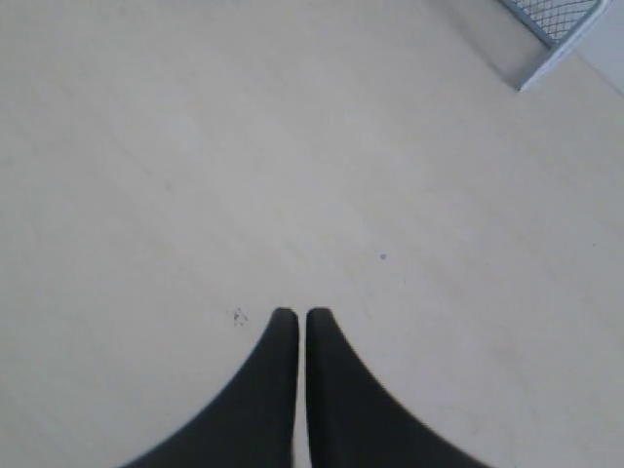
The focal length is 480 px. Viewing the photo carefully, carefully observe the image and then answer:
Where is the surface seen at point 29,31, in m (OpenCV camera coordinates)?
(-0.239, -0.155, 0.412)

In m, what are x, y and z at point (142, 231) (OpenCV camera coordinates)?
(-0.127, 0.013, 0.364)

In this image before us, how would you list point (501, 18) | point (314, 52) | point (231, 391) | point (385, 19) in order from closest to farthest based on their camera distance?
point (231, 391), point (314, 52), point (385, 19), point (501, 18)

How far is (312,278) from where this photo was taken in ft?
1.235

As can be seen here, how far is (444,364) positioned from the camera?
0.370m

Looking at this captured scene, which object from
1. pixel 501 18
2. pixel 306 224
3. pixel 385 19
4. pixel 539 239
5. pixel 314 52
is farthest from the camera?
pixel 501 18

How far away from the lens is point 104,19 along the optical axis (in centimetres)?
43.4

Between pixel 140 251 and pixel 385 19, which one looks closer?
pixel 140 251

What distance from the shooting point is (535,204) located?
451 millimetres

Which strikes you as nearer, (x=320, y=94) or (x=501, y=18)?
(x=320, y=94)

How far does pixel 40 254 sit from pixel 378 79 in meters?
0.331

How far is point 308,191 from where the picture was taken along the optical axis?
408mm

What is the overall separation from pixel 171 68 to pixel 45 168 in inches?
5.35

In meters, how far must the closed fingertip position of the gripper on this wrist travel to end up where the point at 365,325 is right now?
0.259

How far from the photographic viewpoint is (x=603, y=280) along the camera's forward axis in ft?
1.413

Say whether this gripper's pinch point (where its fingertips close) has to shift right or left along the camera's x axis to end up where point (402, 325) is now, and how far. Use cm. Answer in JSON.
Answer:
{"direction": "right", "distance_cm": 7.2}

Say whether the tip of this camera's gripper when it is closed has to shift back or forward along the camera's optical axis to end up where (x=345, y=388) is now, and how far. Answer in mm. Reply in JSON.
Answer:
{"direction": "back", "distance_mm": 39}

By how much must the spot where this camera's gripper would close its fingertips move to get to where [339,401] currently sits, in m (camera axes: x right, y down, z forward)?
(0.005, -0.002, -0.044)

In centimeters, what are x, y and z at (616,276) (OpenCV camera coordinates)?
(27.5, 5.6, 43.6)

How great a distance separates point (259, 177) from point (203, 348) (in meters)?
0.144

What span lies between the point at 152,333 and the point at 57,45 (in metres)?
0.262

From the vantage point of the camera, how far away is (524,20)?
548mm

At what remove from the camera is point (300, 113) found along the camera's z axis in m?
0.439

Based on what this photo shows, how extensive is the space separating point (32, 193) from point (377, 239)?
26.8 centimetres

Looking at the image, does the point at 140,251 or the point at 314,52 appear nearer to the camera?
the point at 140,251

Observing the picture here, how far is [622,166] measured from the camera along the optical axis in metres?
0.494
